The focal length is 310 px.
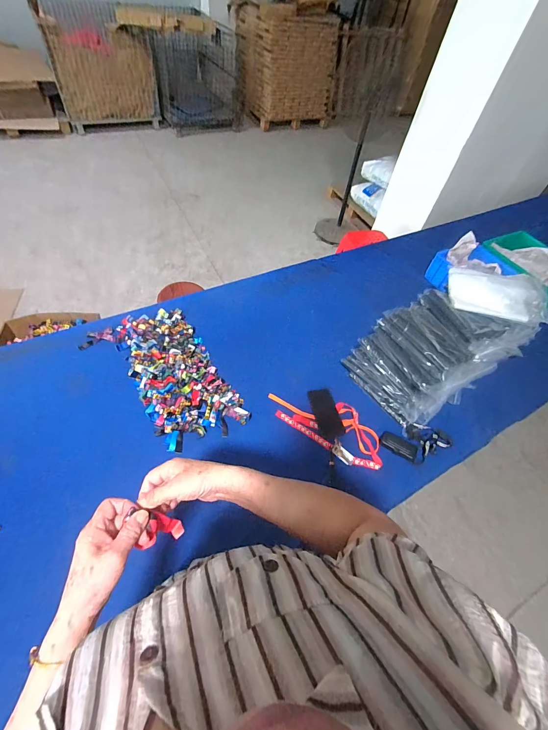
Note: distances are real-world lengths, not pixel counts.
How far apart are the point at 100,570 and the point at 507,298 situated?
1351 millimetres

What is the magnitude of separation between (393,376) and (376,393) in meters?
0.09

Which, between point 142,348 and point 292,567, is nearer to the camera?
point 292,567

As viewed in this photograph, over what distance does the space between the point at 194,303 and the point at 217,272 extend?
1425 mm

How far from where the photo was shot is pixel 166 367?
1.01m

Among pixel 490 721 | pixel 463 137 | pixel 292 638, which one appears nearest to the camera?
pixel 490 721

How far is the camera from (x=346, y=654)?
0.21 metres

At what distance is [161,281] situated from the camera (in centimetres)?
239.2

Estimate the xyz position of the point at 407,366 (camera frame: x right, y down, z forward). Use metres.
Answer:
(0.405, 0.004, 0.959)

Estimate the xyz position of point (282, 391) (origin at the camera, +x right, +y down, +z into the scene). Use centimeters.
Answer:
(2.9, 8.9, 105.1)

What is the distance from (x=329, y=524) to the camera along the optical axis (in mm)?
422

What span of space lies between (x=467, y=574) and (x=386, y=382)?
47.57 inches

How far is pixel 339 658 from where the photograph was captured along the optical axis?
8.15 inches

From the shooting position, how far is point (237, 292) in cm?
137.3

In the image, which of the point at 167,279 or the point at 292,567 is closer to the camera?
the point at 292,567

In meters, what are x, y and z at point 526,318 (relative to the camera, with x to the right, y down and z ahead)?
(0.879, -0.163, 1.095)

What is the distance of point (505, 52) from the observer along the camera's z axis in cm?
163.4

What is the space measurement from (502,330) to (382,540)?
41.94 inches

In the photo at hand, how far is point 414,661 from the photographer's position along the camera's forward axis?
0.20 m

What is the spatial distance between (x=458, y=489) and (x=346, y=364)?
1.20 metres

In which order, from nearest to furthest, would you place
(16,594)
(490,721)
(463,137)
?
(490,721) < (16,594) < (463,137)

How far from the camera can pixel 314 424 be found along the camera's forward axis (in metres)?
0.98
